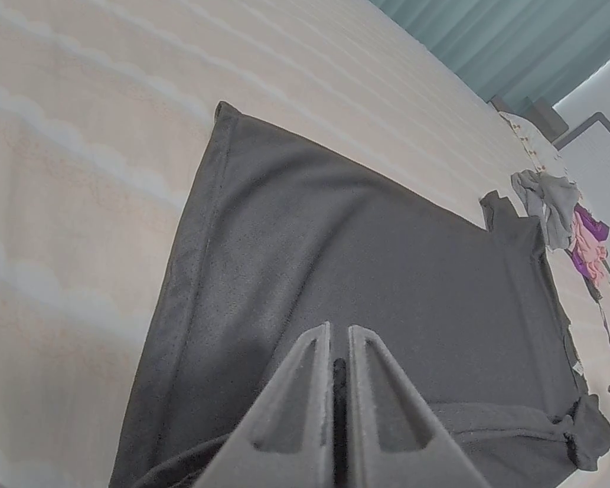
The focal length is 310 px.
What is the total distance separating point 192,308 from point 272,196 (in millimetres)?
97

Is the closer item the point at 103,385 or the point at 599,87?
the point at 103,385

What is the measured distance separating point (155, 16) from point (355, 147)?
25.1 cm

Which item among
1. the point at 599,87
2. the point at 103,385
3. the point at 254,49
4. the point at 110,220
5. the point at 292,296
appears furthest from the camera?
the point at 599,87

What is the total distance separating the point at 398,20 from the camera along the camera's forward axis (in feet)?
4.076

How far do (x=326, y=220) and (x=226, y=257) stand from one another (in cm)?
8.5

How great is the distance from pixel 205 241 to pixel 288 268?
53 mm

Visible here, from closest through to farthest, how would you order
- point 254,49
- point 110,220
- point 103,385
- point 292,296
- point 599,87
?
point 103,385
point 110,220
point 292,296
point 254,49
point 599,87

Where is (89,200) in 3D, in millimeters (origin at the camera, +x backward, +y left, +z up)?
(-147, 116, 18)

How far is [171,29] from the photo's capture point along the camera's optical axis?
23.8 centimetres

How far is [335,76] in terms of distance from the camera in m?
0.379

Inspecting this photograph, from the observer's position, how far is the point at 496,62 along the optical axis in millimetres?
1340

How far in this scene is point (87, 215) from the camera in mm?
144

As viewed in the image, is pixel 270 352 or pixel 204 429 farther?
pixel 270 352

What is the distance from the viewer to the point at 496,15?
111.1cm

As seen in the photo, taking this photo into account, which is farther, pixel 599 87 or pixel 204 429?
pixel 599 87

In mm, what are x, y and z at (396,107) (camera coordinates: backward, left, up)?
(-447, -147, 219)

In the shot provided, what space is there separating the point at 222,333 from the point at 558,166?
143.2 cm

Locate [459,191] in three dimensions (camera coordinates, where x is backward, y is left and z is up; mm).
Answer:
(-428, -236, 74)

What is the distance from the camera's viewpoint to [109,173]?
15.9 centimetres

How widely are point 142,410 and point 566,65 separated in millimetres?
2296

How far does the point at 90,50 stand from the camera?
0.177 meters

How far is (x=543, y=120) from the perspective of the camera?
1436 mm
